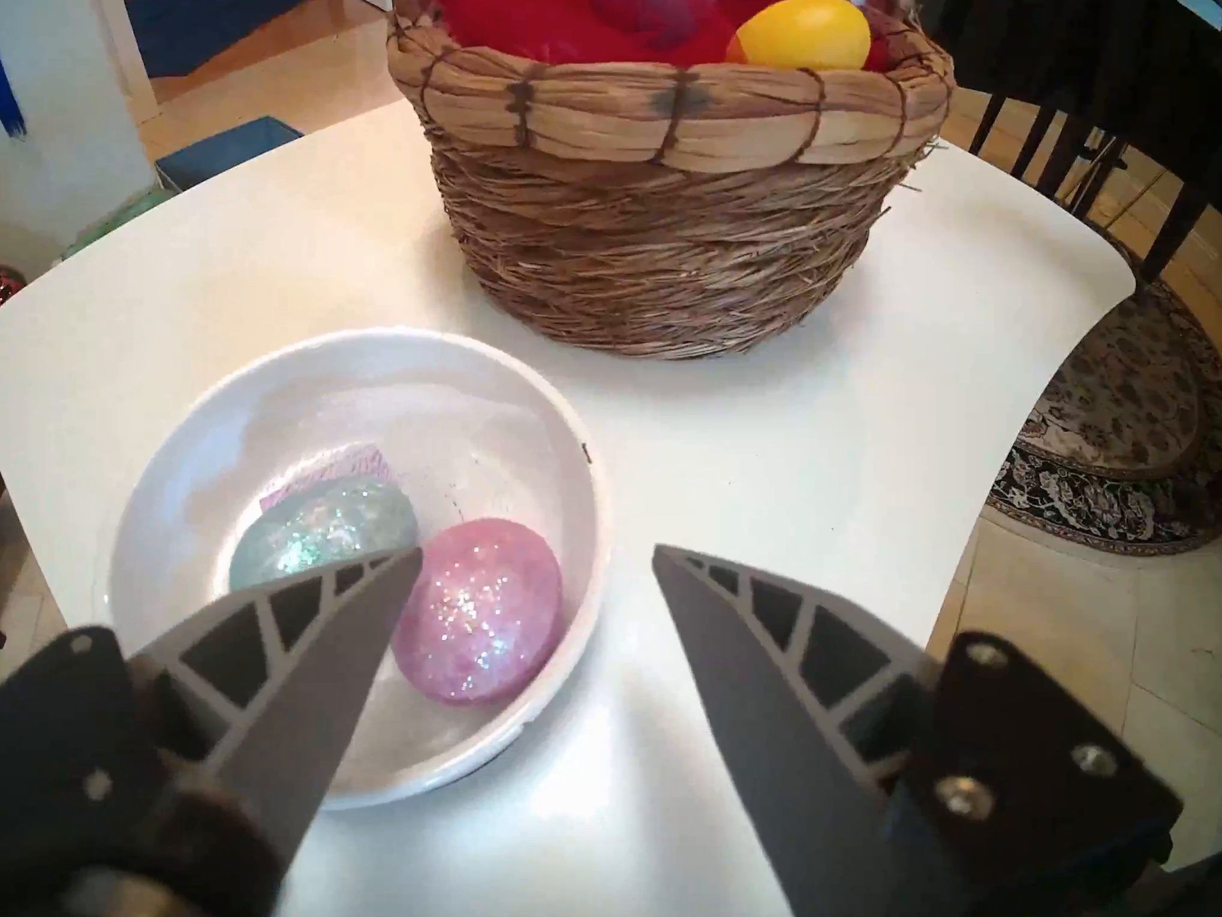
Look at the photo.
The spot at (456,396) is 3.6 centimeters above the table.
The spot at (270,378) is 4.8 centimeters above the table.
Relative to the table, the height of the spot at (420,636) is 5.6 centimeters.
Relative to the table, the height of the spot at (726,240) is 7.1 centimeters.
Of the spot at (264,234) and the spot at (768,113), the spot at (264,234) is lower.
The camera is 18.7 centimeters above the table.
